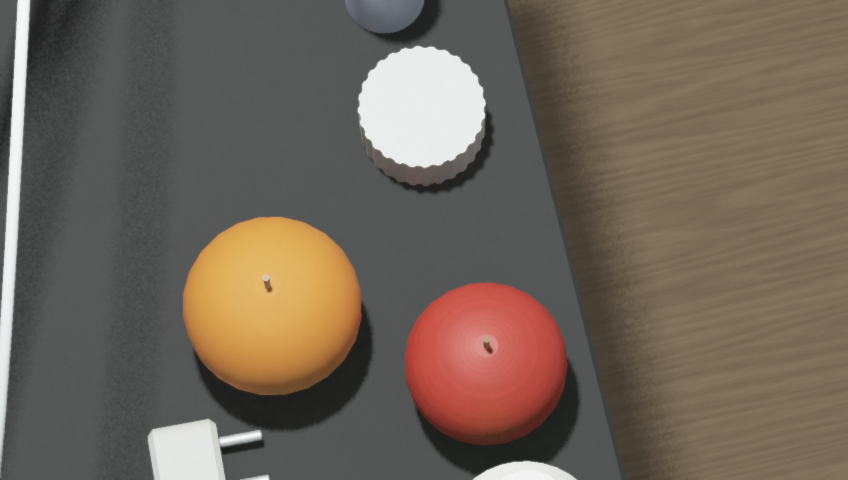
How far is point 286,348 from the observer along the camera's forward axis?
1.299 m

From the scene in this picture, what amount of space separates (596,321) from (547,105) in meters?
0.148

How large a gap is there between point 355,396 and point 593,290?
0.760 m

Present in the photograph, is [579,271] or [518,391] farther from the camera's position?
[579,271]

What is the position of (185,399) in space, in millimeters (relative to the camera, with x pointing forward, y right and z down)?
(1354, -99, 66)

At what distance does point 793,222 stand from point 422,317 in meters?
0.829

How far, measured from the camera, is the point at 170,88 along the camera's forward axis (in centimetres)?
139.1

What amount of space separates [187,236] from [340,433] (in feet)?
0.349

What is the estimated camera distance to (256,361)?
4.269 feet

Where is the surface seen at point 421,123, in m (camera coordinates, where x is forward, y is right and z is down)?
(1.357, -0.001, -0.048)

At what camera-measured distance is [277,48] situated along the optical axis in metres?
1.395

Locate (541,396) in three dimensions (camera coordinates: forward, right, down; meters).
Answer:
(1.304, 0.047, 0.062)

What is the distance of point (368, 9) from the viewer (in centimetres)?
137.0

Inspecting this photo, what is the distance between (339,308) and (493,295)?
6.2 cm

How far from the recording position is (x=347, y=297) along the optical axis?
131.2cm

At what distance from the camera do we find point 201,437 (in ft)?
4.381

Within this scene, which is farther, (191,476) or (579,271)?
(579,271)

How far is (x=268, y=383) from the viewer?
1311 millimetres

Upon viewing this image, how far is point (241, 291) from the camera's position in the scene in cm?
129.8

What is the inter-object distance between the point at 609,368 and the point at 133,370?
2.515ft
